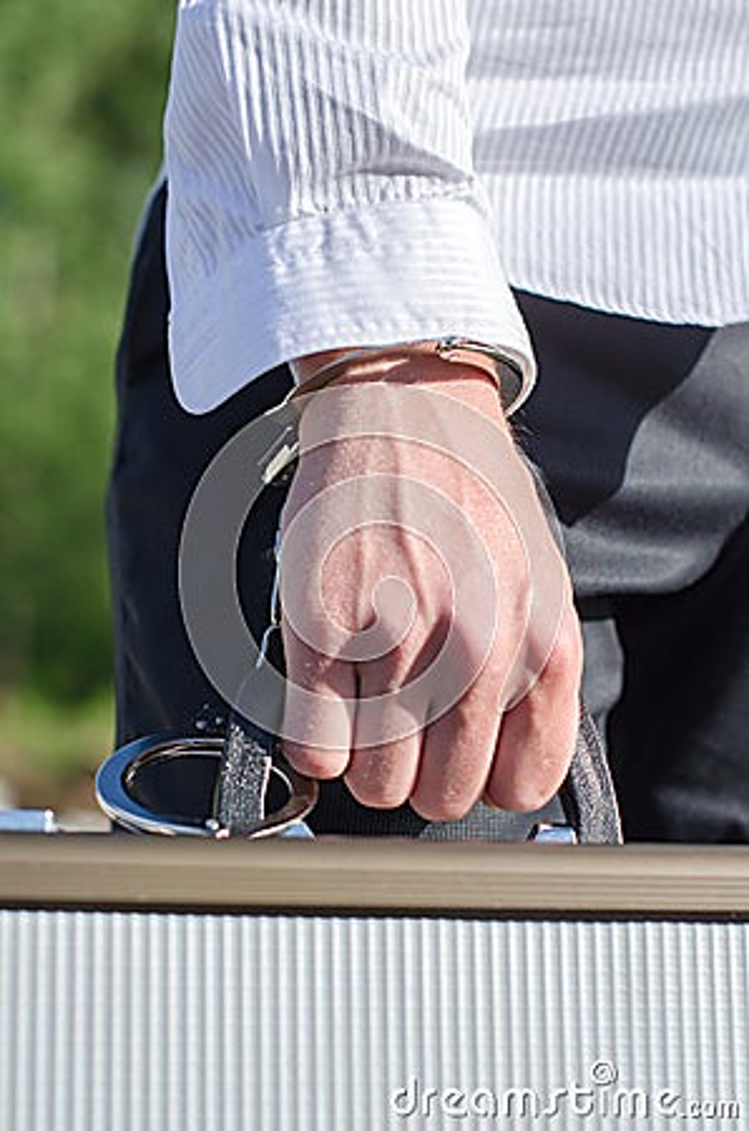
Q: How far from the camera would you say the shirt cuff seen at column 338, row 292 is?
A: It's about 0.895 meters away.
